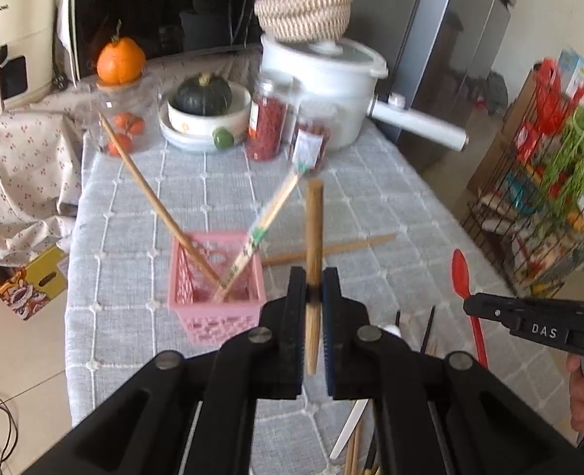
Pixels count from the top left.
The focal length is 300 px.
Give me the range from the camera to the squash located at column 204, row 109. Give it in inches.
around 17.1 in
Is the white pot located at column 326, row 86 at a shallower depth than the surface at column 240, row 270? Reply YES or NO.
NO
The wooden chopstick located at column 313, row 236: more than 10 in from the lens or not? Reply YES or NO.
NO
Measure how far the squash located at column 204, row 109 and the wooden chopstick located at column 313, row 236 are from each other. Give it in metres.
around 0.394 m
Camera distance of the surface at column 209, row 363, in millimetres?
around 76 mm
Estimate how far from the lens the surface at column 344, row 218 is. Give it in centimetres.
around 43.6 cm
